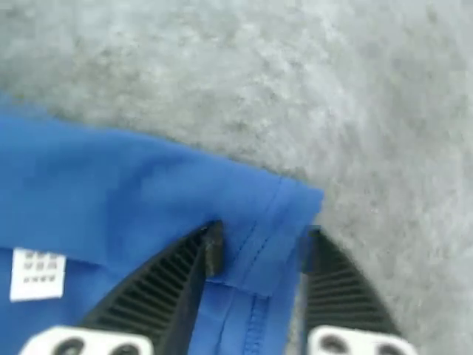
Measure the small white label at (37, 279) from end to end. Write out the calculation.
Real size ≈ 1.5 cm
Edges: (36, 300), (39, 252)
Apparent size = √((39 - 36)² + (300 - 252)²) = 48 px
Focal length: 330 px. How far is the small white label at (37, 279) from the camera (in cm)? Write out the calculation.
Distance = focal length × real size / apparent size = 330 × 1.5 / 48 = 10.3 cm
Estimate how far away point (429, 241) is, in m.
0.136
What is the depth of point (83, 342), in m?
0.071
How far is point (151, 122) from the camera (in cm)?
11.4
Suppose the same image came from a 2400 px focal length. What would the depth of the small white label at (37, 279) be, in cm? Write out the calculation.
Distance = focal length × real size / apparent size = 2400 × 1.5 / 48 = 75.0 cm
